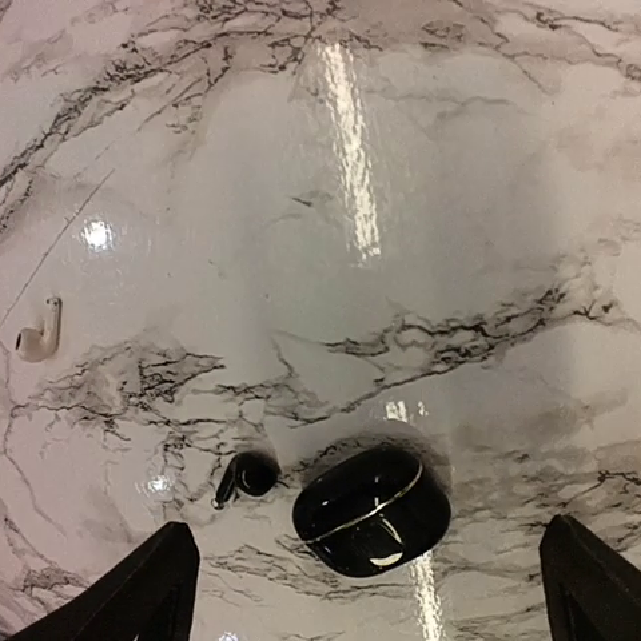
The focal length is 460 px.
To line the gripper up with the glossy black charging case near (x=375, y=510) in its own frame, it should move 0.2cm right and 3.3cm down.
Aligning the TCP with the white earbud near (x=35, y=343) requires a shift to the left.
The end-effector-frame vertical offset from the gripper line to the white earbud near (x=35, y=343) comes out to 0.7cm up.
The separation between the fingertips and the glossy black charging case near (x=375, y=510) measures 5.2cm.
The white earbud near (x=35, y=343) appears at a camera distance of 16.2cm.
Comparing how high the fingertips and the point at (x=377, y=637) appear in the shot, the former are higher.
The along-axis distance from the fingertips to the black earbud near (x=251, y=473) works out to 5.8cm.
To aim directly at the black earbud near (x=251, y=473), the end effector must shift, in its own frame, down.
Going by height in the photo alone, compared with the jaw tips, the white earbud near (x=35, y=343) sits higher.
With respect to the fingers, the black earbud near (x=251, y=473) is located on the left.
